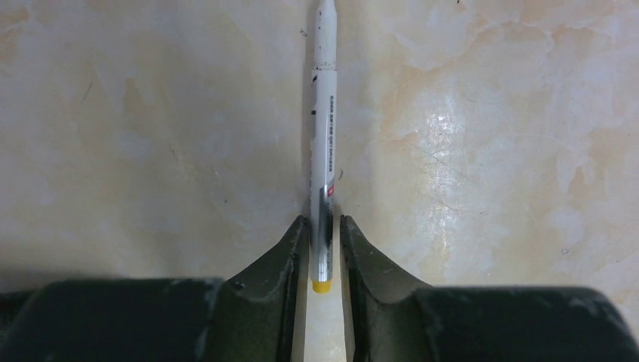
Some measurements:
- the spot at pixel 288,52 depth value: 0.130 metres.
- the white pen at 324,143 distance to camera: 0.137 metres.
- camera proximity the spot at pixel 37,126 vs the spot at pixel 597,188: The spot at pixel 37,126.
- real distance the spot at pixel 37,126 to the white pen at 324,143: 0.117 metres.
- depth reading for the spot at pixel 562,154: 0.153 metres.
